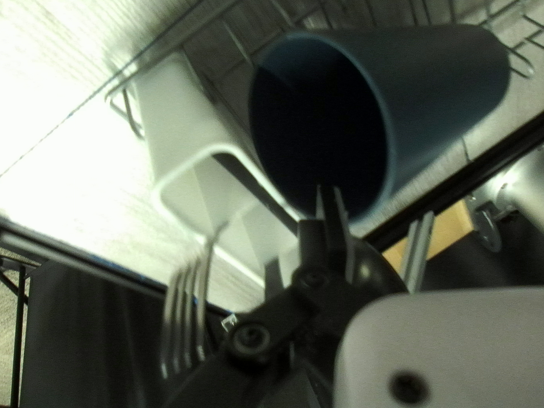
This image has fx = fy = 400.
Between the blue-grey cup at (438, 98) and the surface at (495, 363), which is nearer the lens?
Answer: The surface at (495, 363).
Check whether the distance from the camera to the white utensil caddy at (173, 121) exceeds 10 centimetres. Return a boolean.
Answer: True
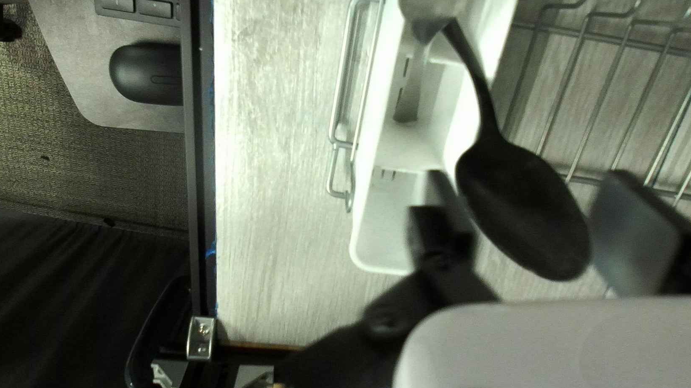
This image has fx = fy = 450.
Between the spoon at (522, 199) and the white caddy at (425, 148), which is nearer the lens?
Answer: The spoon.
Check whether the distance from the camera to the keyboard at (140, 2) exceeds 90 centimetres. Return a boolean.
Answer: False
